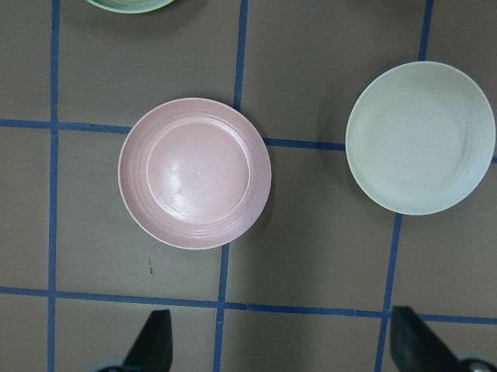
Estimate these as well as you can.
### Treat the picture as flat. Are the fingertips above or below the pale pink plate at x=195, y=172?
Below.

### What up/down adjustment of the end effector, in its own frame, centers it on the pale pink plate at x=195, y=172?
40 mm up.

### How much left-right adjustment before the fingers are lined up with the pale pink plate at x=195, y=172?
91 mm left.

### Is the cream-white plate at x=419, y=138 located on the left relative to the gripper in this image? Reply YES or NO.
NO.

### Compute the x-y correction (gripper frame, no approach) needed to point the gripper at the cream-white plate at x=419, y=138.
217 mm right, 87 mm up.

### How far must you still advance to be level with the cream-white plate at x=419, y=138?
Around 348 mm.

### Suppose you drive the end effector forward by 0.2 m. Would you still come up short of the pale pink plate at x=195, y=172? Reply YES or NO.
YES.

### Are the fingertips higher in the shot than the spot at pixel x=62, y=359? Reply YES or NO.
YES.

